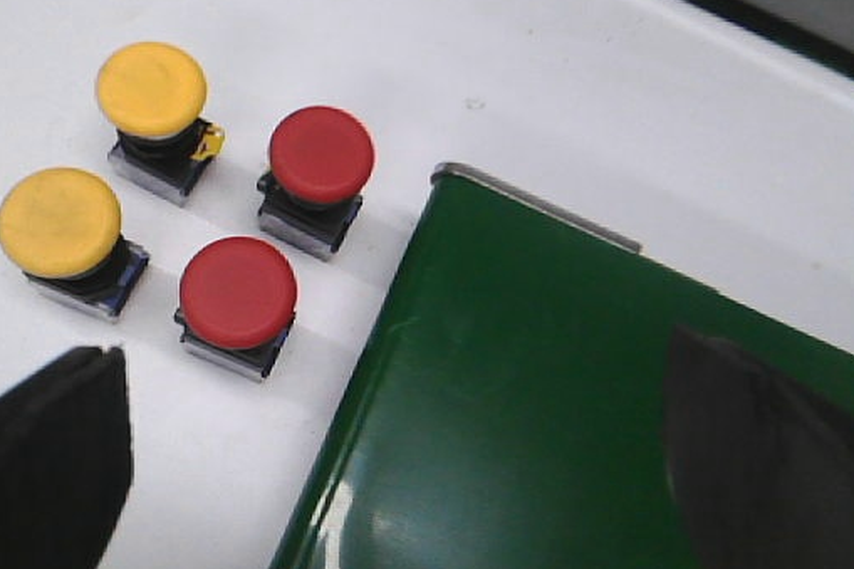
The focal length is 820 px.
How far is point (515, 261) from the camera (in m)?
0.297
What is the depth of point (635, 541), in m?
0.268
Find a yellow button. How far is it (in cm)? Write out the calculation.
Location: (61, 217)
Edges: (58, 168), (58, 277)
Size in the image = 277 - 168 = 109 px
Real size ≈ 3.7 cm
Depth = focal length × real size / size in the image = 820 × 3.7 / 109 = 27.8 cm
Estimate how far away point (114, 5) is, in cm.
38.3
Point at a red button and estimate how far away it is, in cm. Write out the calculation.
Location: (239, 286)
Edges: (180, 292), (296, 292)
Size in the image = 296 - 180 = 116 px
Real size ≈ 3.7 cm
Depth = focal length × real size / size in the image = 820 × 3.7 / 116 = 26.2 cm
